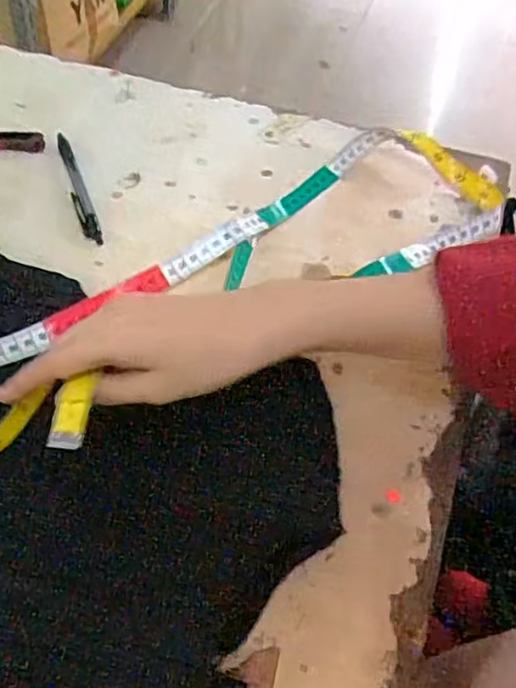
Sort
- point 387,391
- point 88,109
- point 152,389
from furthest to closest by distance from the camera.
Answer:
point 88,109 > point 387,391 > point 152,389

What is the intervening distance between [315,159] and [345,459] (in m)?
0.304

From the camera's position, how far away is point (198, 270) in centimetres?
45.3

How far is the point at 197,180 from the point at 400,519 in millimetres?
327

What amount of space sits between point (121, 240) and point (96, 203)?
4.1cm

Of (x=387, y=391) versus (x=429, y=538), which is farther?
(x=387, y=391)

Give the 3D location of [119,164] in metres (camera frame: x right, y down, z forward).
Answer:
(-0.121, -0.145, 0.525)

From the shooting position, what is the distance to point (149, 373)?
1.021 ft

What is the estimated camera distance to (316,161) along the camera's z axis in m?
0.571

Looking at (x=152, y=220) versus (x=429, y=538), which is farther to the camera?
(x=152, y=220)

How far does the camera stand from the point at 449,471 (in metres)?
0.368

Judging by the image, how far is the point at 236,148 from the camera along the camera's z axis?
561 mm

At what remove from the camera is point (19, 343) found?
370 mm

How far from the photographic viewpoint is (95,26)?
5.464 feet

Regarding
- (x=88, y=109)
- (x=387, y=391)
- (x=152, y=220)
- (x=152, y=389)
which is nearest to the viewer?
(x=152, y=389)

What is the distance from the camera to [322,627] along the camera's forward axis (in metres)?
0.304

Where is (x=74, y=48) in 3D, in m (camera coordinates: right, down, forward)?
(-0.504, -0.762, 1.692)

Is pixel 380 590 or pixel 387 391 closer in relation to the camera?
pixel 380 590

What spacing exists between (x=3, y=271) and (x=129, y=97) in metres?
0.257

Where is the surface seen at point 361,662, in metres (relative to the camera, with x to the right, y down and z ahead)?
(0.051, 0.164, 0.295)

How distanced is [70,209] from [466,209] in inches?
12.59

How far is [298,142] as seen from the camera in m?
0.579

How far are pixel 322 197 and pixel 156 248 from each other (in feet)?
0.490
